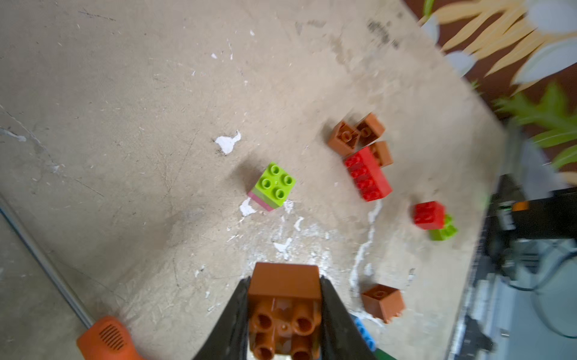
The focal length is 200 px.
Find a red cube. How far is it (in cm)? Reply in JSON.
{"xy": [427, 215], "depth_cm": 28.5}
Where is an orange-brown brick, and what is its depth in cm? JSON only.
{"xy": [285, 298], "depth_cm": 8.2}
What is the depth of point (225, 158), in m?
0.225
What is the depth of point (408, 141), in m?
0.349
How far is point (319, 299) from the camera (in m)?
0.081
